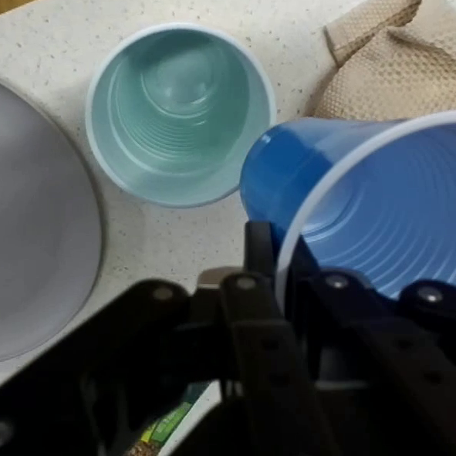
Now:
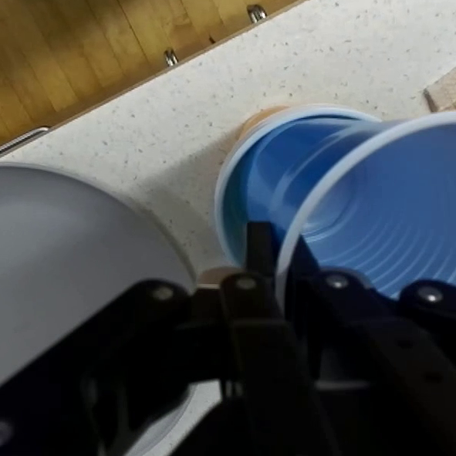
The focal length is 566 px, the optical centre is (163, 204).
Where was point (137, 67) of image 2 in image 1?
hidden
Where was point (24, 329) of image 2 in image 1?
out of view
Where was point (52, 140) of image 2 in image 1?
out of view
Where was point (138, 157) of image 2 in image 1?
[50, 63]
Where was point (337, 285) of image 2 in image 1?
on the gripper
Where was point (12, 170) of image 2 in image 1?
out of view
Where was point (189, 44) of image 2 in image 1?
out of view
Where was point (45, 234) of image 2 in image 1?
out of view
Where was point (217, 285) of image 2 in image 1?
on the gripper
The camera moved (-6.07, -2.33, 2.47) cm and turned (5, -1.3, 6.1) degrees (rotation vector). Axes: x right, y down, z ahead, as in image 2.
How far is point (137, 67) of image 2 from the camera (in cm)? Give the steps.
Same point in image 1: hidden, so can't triangulate
Depth by eye ≈ 110.1 cm
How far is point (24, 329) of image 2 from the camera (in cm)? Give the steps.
Same point in image 1: out of view, so can't triangulate
Depth by eye ≈ 41.1 cm
